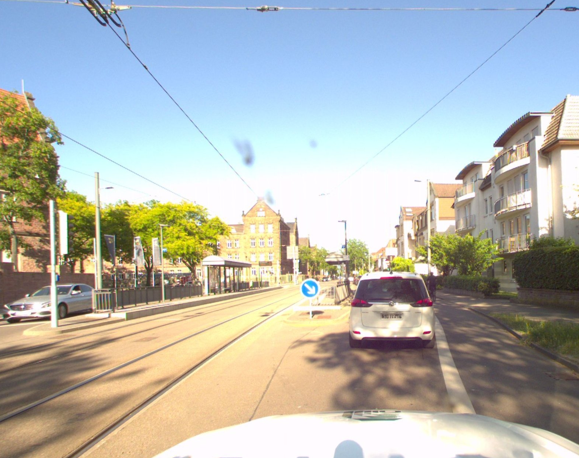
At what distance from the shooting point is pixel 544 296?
12074 millimetres

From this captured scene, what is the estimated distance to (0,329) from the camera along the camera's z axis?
1458 centimetres

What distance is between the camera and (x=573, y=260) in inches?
404

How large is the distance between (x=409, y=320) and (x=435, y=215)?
4215 cm

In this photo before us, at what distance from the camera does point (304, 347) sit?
758cm

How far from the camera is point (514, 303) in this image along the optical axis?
13735 millimetres

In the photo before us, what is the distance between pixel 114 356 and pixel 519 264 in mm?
14640

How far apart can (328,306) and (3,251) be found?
31496 mm

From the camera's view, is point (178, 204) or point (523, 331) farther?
point (178, 204)

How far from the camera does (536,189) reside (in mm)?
19720

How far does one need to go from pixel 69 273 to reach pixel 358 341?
29.9m

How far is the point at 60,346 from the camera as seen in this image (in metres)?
10.1

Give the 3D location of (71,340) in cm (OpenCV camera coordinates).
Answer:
(-575, 309, 1099)

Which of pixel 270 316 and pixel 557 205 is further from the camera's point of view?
pixel 557 205

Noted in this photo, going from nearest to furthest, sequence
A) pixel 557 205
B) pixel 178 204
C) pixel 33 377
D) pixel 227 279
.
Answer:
1. pixel 33 377
2. pixel 557 205
3. pixel 227 279
4. pixel 178 204

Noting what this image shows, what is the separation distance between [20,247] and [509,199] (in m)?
37.9

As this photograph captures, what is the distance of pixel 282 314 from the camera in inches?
583

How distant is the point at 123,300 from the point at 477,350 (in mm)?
16973

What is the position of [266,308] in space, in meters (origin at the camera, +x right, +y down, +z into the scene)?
(-1.02, 3.97, 18.29)

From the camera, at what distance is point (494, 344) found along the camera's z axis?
685 cm

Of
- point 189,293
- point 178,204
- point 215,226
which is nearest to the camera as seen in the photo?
point 189,293

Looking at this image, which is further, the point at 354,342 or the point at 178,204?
the point at 178,204

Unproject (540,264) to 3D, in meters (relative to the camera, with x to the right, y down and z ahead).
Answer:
(9.72, 1.26, 12.15)
